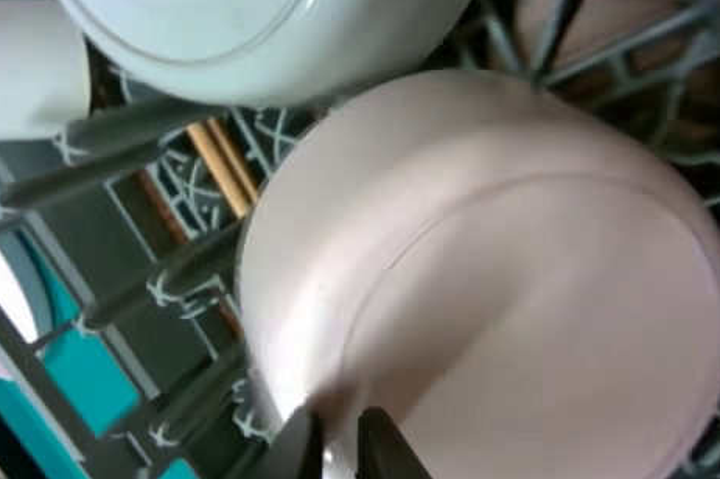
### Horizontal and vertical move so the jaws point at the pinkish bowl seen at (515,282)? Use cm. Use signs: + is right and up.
(+3.1, +2.9)

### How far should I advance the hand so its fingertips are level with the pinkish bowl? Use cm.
0.7

